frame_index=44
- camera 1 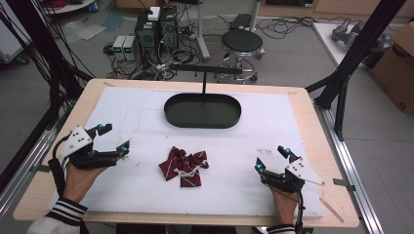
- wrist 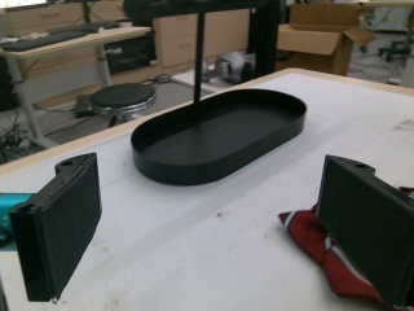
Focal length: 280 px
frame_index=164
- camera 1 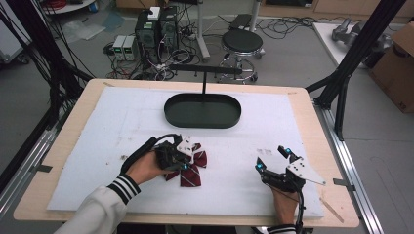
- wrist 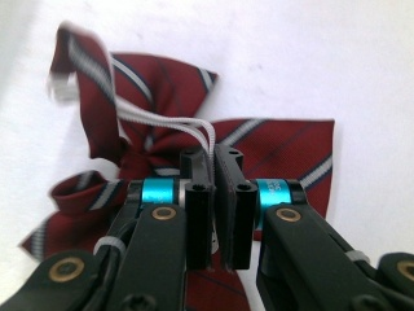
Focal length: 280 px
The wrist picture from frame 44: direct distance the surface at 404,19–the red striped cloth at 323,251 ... 4.83 m
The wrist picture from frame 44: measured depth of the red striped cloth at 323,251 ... 0.24 m
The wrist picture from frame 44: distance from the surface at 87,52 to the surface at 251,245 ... 2.56 m
